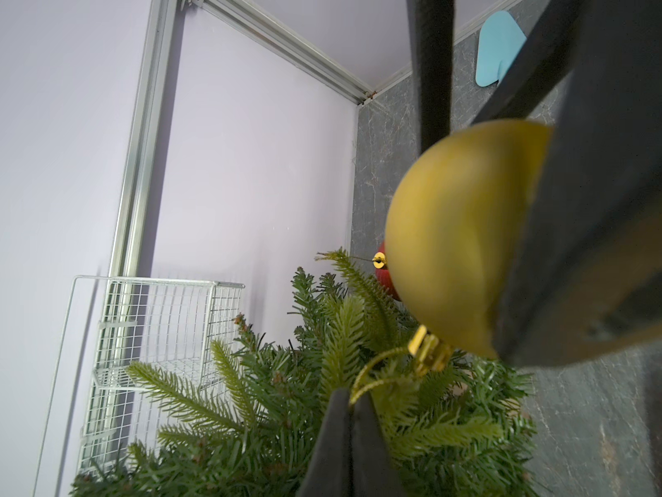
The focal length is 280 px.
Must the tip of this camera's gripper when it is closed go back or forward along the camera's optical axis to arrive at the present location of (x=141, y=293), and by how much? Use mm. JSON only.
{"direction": "forward", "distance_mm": 305}

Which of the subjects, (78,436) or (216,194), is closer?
(78,436)

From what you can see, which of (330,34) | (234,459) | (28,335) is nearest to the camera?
(234,459)

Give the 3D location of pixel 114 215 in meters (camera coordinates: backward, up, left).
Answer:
(-0.404, 0.044, 0.300)

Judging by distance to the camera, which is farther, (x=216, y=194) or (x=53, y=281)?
(x=216, y=194)

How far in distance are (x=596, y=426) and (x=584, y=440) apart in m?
0.02

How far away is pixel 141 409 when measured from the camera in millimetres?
410

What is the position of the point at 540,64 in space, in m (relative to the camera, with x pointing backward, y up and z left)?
(-0.063, 0.041, -0.049)

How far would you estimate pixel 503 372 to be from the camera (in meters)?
0.17

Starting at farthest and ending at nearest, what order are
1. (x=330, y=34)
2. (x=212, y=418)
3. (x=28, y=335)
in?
(x=330, y=34) → (x=28, y=335) → (x=212, y=418)

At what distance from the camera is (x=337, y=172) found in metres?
0.65

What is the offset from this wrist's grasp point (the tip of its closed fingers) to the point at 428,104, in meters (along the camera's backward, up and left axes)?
(0.025, 0.084, -0.020)

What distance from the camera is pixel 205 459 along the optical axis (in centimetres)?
14.4

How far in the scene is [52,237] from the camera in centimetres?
36.8

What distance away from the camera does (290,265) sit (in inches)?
22.46

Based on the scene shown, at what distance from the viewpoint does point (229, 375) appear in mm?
221

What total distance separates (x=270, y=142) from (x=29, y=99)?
1.052ft

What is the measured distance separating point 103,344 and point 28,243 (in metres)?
0.14

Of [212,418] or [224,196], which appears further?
[224,196]

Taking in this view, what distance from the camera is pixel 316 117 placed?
24.46 inches

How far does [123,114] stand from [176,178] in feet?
0.34

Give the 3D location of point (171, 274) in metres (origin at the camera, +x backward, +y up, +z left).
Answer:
(-0.446, -0.038, 0.245)

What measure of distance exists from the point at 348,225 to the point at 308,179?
128 millimetres

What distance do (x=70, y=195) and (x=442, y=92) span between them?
1.578 ft

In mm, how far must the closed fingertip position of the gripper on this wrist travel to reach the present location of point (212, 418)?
142

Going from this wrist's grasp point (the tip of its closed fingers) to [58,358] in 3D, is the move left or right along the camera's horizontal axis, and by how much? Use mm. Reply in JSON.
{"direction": "left", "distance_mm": 332}

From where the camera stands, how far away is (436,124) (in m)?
0.07
